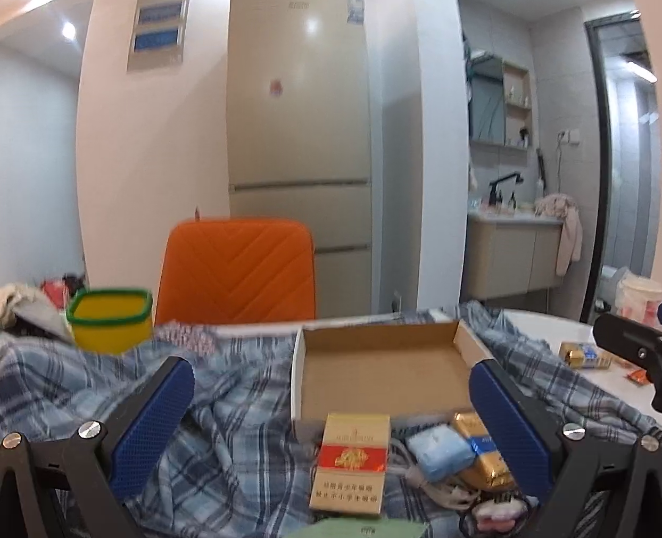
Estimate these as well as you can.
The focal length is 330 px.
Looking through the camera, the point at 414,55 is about 46.5 in away.
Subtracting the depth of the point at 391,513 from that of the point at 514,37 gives 54.8 in.
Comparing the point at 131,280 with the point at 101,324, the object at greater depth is the point at 131,280.
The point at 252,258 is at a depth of 24.8 in.
